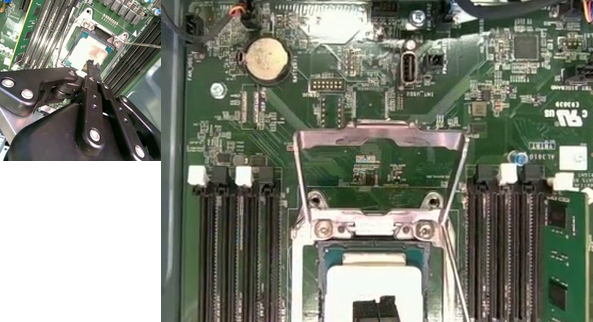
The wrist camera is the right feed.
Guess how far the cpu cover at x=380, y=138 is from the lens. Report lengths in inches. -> 7.8 in.
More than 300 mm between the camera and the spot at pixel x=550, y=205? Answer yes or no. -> No.
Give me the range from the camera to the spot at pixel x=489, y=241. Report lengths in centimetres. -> The camera is 20.0 cm from the spot at pixel x=489, y=241.
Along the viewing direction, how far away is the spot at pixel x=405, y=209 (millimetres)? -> I'd estimate 200 mm.
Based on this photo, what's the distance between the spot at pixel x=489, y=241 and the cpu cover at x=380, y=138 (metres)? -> Estimated: 0.070 m.
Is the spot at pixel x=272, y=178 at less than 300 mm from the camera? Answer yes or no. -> Yes.
